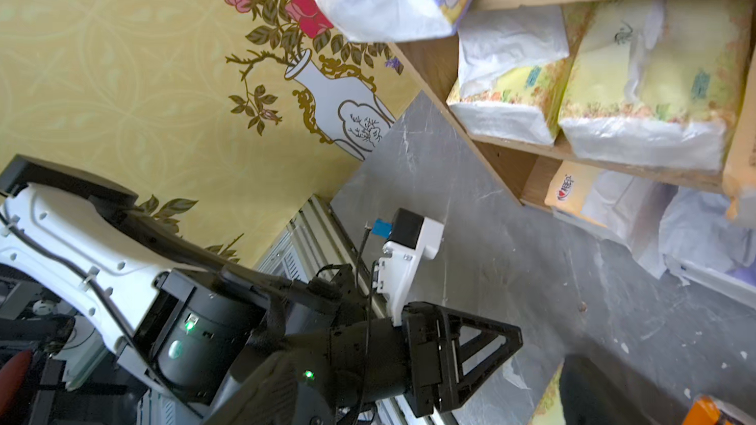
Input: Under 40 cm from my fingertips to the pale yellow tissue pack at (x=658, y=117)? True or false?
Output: True
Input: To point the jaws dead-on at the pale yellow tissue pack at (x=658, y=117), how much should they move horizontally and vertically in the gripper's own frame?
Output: Right 13.6 cm; up 2.6 cm
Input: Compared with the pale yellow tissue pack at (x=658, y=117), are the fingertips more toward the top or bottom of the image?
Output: Bottom
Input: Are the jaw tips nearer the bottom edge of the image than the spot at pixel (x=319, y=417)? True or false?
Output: False
